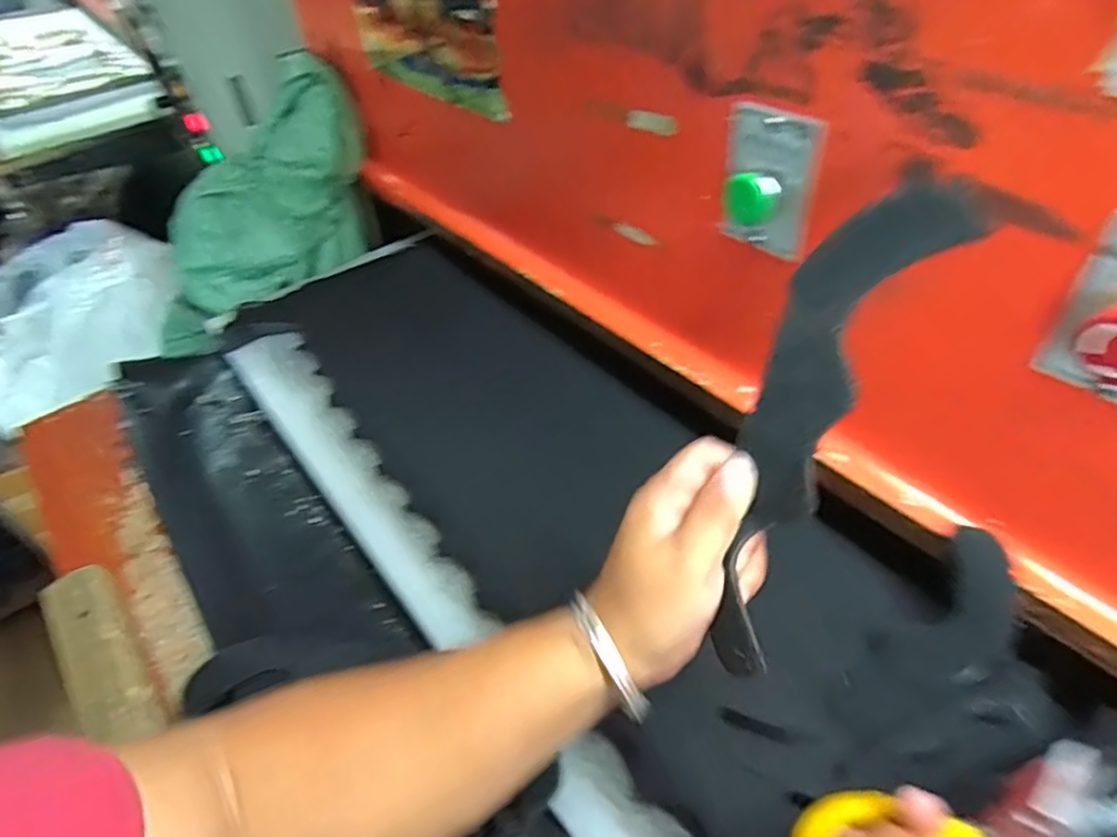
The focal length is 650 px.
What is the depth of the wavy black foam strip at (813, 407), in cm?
29.0
